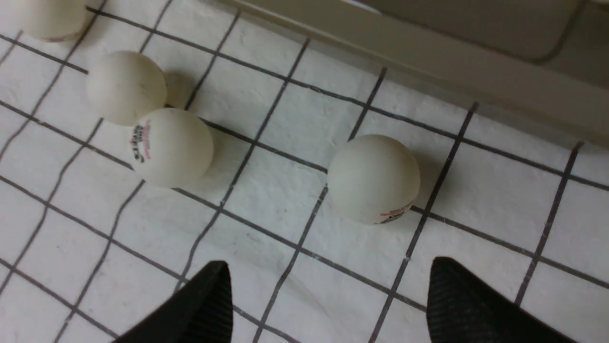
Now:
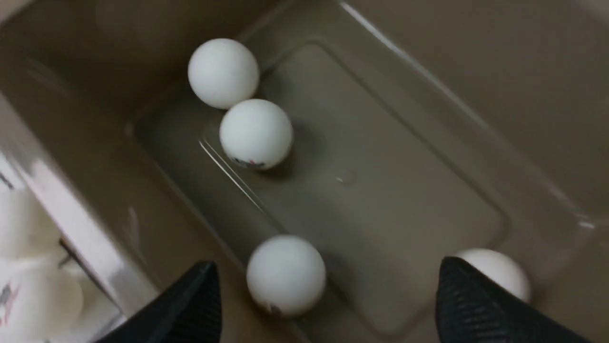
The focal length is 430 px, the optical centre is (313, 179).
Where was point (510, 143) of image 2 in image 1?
out of view
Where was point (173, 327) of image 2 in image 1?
on the gripper
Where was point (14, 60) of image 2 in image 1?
out of view
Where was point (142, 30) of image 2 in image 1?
out of view
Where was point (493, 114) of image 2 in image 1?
out of view
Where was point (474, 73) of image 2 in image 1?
out of view
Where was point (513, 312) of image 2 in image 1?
on the gripper
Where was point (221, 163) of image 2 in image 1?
out of view
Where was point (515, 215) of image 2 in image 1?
out of view
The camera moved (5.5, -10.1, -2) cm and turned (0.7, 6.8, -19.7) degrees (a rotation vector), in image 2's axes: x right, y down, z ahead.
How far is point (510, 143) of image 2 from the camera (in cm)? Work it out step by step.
Match in image 1: out of view, so can't triangulate
Estimated depth ≈ 26.6 cm
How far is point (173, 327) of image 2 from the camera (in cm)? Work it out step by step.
Match in image 1: it moves with the camera, so can't triangulate
Estimated depth ≈ 8.4 cm
